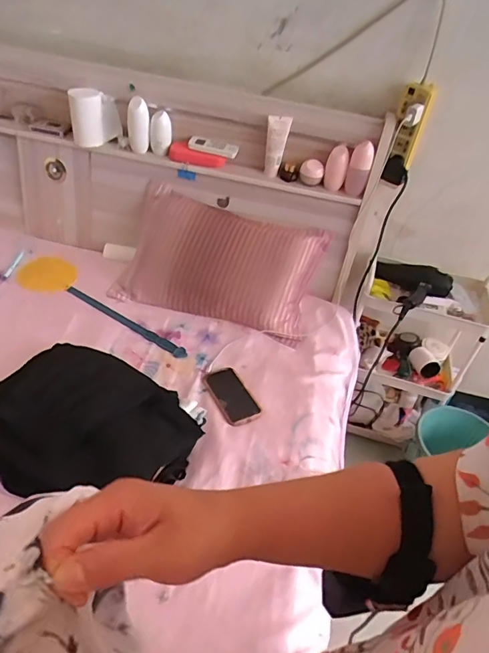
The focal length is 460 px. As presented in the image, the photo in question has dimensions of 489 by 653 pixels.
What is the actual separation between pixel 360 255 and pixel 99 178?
84.5cm

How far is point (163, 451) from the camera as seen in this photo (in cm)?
87.8

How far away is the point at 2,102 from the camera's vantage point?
1.300 m

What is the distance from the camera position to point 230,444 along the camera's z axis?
0.983 metres

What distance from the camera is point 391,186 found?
131.7cm

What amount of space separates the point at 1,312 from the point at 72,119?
56.0 centimetres

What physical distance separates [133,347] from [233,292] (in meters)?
0.311

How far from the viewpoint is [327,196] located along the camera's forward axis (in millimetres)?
1300

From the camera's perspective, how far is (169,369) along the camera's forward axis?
3.689 ft

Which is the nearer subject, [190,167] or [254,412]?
[254,412]

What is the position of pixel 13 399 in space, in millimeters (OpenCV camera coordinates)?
(-433, 137, 864)

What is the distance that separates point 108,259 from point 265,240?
1.609 feet

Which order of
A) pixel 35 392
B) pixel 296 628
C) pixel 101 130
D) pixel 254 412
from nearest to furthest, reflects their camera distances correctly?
pixel 296 628 → pixel 35 392 → pixel 254 412 → pixel 101 130

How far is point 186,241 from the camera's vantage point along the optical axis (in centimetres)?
128.4

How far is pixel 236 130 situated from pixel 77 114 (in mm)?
429

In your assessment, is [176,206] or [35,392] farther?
[176,206]

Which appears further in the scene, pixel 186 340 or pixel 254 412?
pixel 186 340

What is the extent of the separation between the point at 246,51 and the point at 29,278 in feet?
2.576

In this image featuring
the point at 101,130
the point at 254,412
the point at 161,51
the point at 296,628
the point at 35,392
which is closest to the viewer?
the point at 296,628

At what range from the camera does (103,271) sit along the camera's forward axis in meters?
1.337

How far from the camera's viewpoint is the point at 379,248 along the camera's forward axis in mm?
1501

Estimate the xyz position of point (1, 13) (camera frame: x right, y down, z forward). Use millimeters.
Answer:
(-662, -850, 1250)

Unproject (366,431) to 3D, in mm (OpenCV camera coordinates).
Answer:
(445, 384, 1680)
